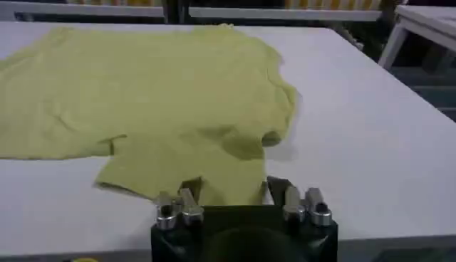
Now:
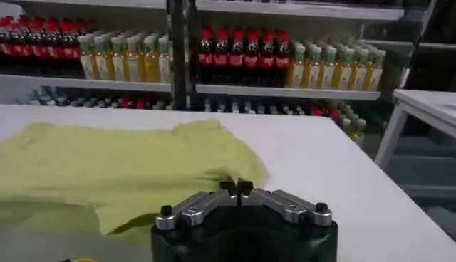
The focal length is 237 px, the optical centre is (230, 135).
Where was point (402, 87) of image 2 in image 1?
[405, 3]
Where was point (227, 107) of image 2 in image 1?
hidden
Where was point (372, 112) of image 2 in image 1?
[369, 35]
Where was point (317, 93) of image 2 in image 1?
[315, 14]
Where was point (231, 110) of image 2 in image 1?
hidden
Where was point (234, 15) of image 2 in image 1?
out of view
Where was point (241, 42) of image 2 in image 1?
out of view
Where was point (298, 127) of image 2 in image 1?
[300, 37]
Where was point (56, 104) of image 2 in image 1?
hidden
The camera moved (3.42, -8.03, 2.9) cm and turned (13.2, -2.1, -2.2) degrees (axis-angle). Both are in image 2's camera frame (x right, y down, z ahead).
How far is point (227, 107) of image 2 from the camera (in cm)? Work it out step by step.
In image 1: hidden, so can't triangulate
Depth: about 130.3 cm
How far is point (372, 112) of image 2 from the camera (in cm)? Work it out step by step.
In image 1: (369, 35)
Lens distortion: small
Corrected for the turn = (369, 35) rotated by (-13.2, 2.1, 2.2) degrees = (374, 98)
Shift in y = 98 - 112 = -14 px
Pixels from centre = 98 - 135 = -37 px
Depth = (focal length * move down - pixels from centre * move ahead) / shift = (237 * (-8.03) - (-37) * 2.9) / (-14) = (-1903.11 - (-107.3)) / (-14) = -1795.81 / (-14) = 128.3 cm
